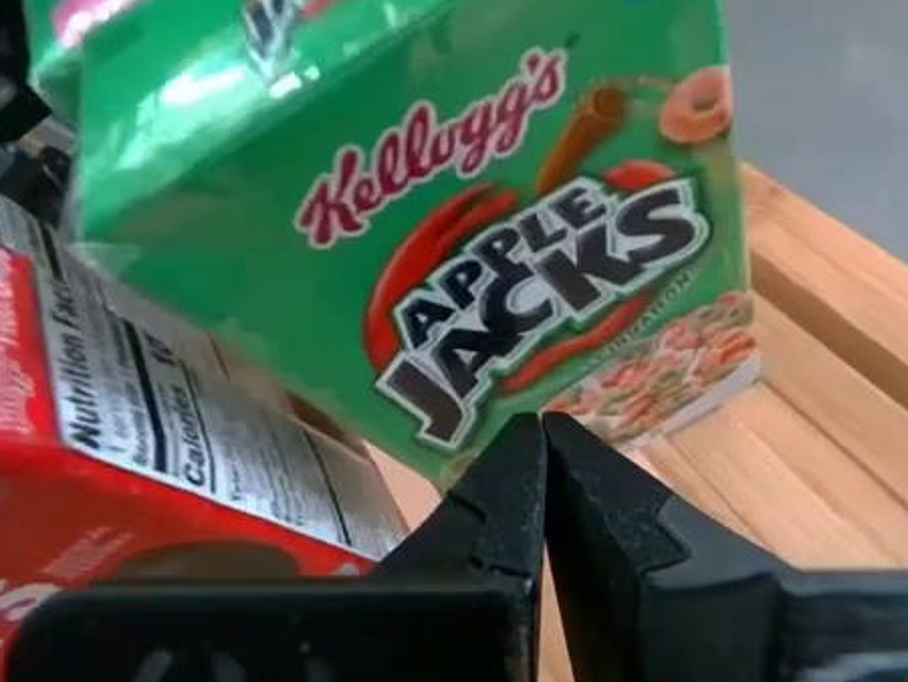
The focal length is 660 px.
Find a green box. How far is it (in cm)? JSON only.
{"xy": [406, 166], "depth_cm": 7.5}
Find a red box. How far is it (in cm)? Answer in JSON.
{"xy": [49, 465], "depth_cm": 7.3}
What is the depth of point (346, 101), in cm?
6.6
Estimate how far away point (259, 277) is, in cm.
7.9
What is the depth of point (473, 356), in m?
0.105
